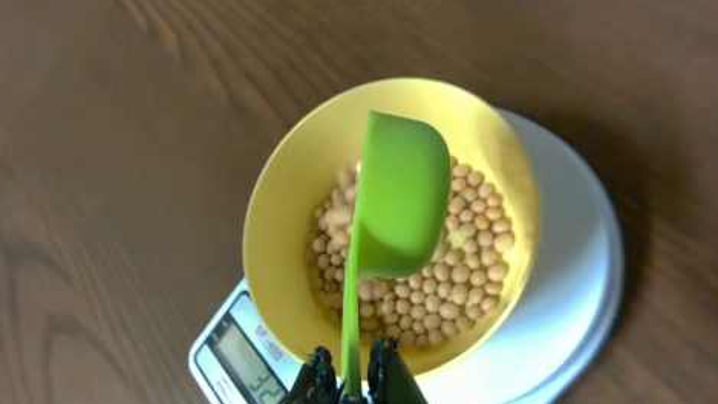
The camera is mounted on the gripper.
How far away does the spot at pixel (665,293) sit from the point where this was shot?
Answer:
21.6 cm
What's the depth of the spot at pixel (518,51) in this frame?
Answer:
27.8 cm
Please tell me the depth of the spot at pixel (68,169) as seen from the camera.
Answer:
40.6 cm
